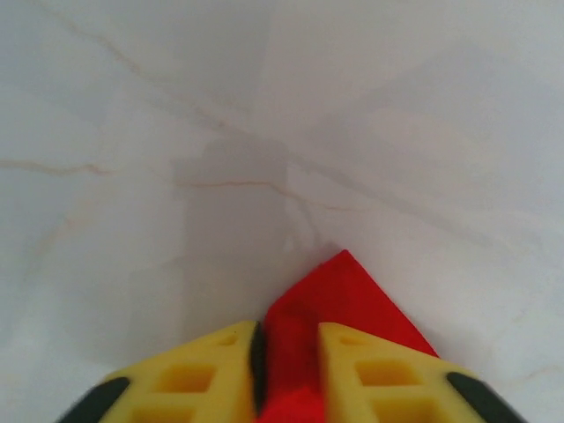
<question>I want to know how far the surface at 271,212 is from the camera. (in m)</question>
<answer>Looking through the camera, the surface at 271,212 is about 0.091 m away.</answer>
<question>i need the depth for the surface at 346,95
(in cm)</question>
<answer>From the viewpoint of this photo, the surface at 346,95 is 9.1 cm away.</answer>
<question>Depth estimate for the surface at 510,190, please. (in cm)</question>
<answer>The camera is separated from the surface at 510,190 by 10.1 cm.</answer>
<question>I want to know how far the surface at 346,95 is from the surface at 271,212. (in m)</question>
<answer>The estimated distance from the surface at 271,212 to the surface at 346,95 is 0.037 m.</answer>
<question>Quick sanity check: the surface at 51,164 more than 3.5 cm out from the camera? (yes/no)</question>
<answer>yes</answer>
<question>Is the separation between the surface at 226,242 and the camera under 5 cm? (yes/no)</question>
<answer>no</answer>
